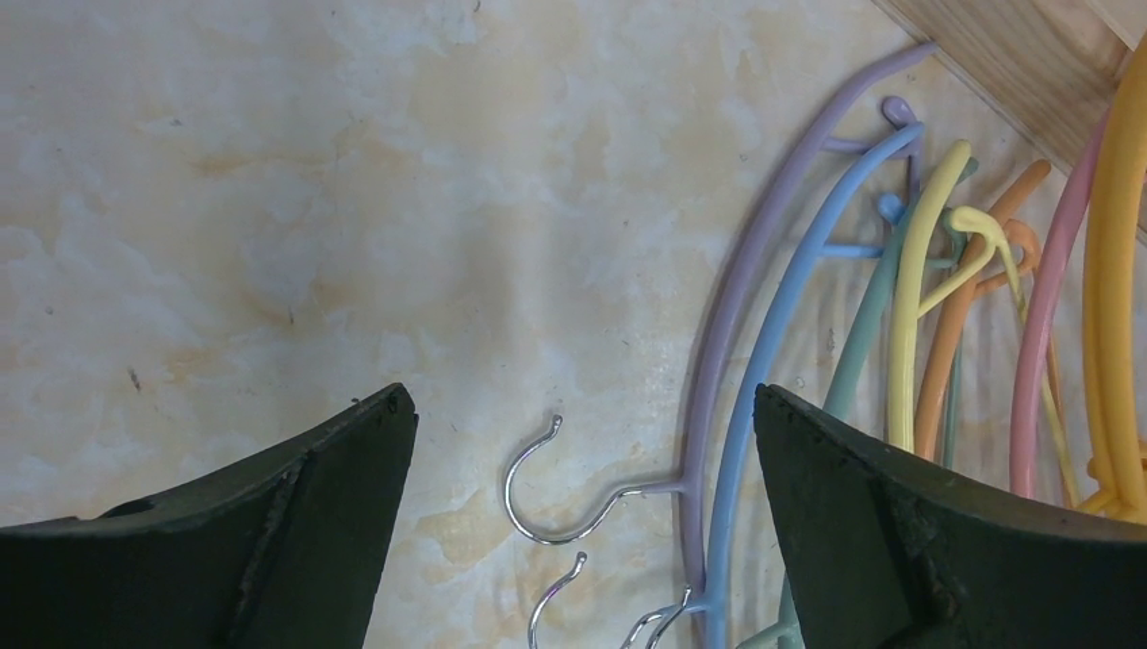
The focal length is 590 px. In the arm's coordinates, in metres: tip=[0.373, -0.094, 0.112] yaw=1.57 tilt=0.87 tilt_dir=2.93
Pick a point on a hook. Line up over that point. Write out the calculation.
Hook: pixel (579, 561)
Where the gripper would land: (526, 365)
Offset right in the picture: about 0.019 m
Offset up in the picture: about -0.079 m
Picture right, in the arm's axes = (cos(yaw), sin(yaw)) = (cos(1.57), sin(1.57)) = (0.001, 1.000)
Picture up, in the arm's axes = (-sin(yaw), cos(yaw)) = (-1.000, 0.001)
Move = offset right * picture right + offset up * picture up = 0.019 * (0.001, 1.000) + (-0.079) * (-1.000, 0.001) = (0.079, 0.019) m
New position = tip + move = (0.373, -0.094) + (0.079, 0.019) = (0.452, -0.075) m
Distance to move = sqrt(0.079^2 + 0.019^2) = 0.081 m
Lined up before the move (within 0.02 m)? 0.081 >= 0.02, so no
